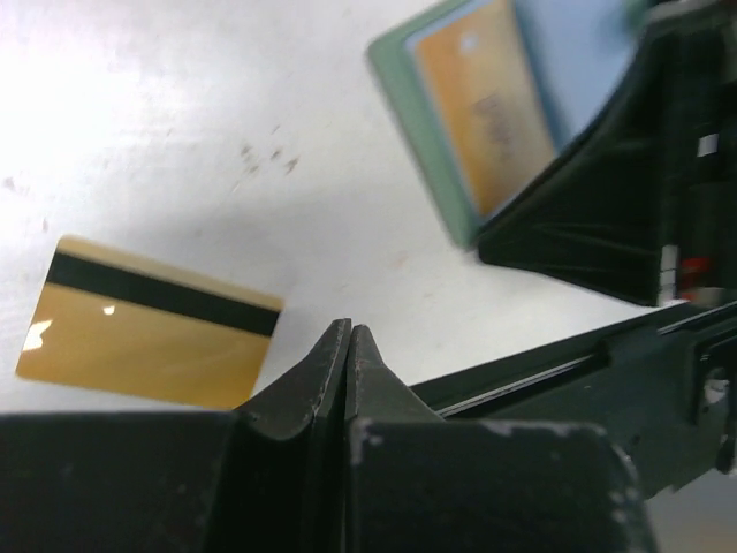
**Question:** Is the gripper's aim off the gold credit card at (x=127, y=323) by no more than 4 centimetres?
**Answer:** No.

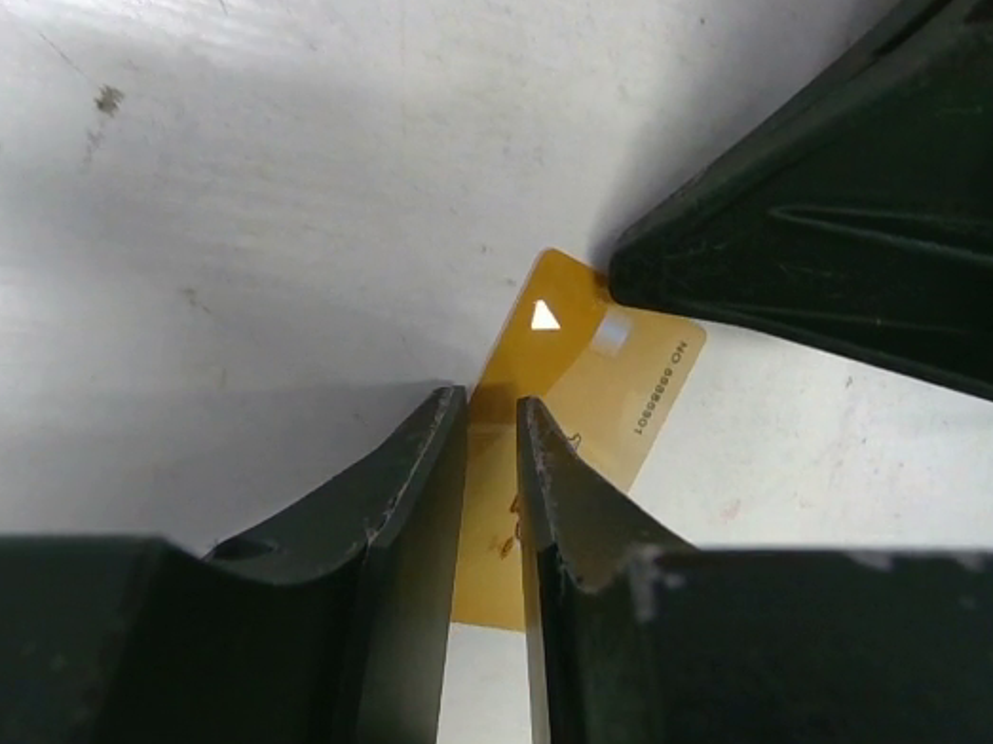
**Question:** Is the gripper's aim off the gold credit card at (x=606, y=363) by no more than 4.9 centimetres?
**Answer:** Yes.

